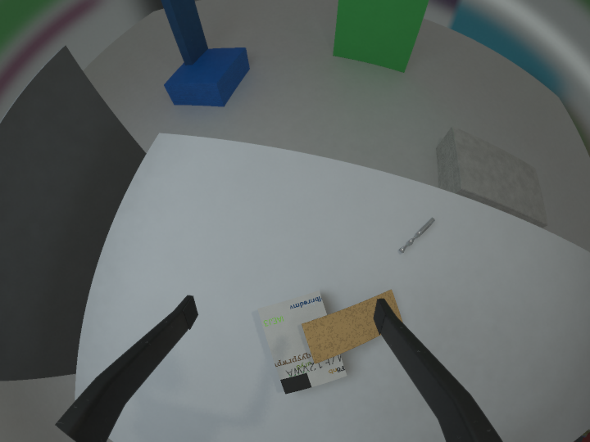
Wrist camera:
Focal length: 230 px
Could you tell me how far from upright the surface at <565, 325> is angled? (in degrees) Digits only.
90
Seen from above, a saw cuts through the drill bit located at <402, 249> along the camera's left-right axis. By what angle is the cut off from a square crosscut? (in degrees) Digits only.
56
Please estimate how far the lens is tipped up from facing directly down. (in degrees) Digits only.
21
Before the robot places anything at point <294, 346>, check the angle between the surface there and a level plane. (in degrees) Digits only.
0
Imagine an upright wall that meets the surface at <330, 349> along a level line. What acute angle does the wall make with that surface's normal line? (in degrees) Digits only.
14
